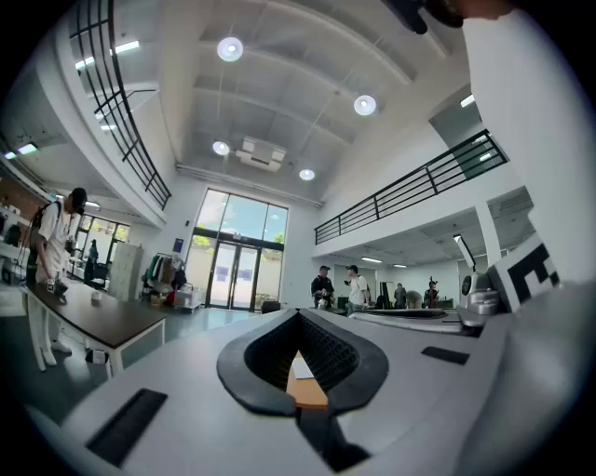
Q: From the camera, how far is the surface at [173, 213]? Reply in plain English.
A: 357 centimeters, roughly.
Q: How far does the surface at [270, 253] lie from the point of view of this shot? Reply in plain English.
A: About 486 centimeters from the camera.
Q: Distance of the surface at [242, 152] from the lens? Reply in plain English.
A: That's 358 centimeters.
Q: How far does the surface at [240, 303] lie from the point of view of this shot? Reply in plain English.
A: 409 centimeters or so.
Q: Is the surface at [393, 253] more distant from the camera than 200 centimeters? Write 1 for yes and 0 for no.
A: 1
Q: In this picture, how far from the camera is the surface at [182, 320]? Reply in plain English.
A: That's 231 centimeters.
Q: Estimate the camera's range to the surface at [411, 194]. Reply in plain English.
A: The camera is 232 centimeters from the surface at [411, 194].
